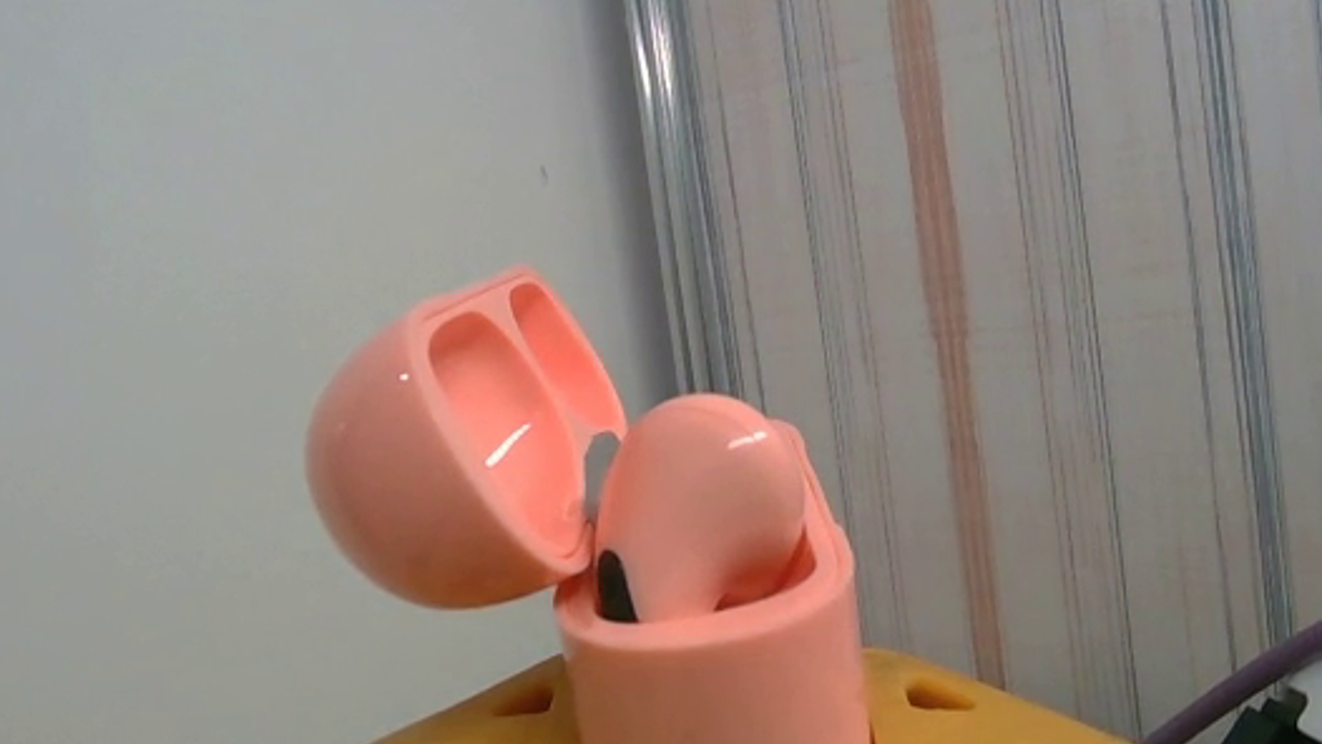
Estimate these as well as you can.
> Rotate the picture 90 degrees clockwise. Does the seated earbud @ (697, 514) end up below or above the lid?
below
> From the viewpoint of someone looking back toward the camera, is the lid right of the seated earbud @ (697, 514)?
yes
